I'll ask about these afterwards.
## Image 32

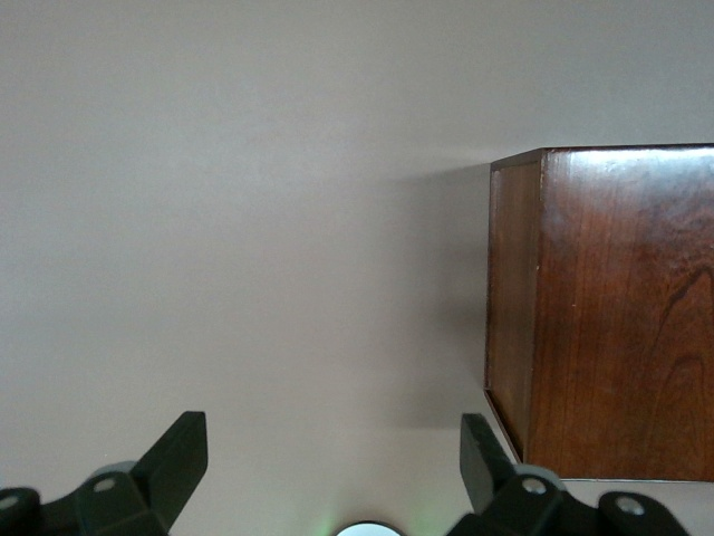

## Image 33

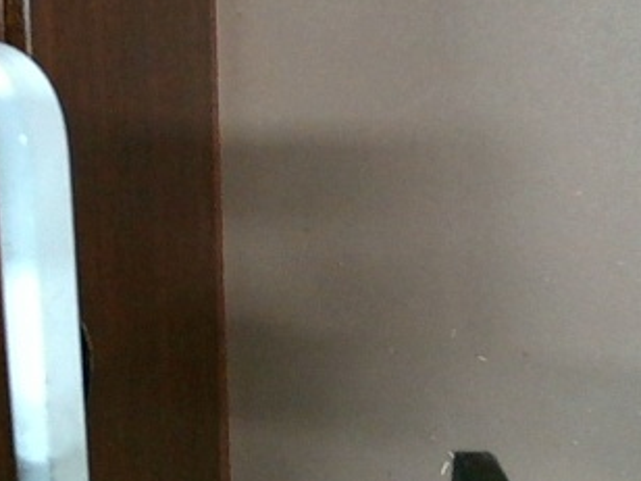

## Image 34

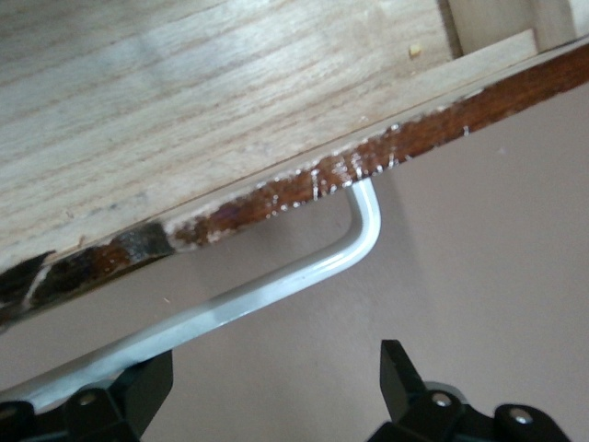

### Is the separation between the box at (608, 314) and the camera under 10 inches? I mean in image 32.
No.

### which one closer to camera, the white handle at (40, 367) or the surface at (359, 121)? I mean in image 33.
The white handle at (40, 367).

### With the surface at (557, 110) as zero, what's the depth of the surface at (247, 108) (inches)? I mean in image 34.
-5.0 inches.

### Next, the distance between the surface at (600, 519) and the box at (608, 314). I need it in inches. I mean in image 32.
14.8 inches.

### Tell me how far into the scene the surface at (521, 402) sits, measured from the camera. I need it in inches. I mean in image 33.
10.8 inches.

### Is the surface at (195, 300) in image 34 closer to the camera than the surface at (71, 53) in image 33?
No.

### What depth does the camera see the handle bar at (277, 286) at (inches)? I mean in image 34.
5.3 inches.

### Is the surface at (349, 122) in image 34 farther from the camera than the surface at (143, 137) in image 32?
No.

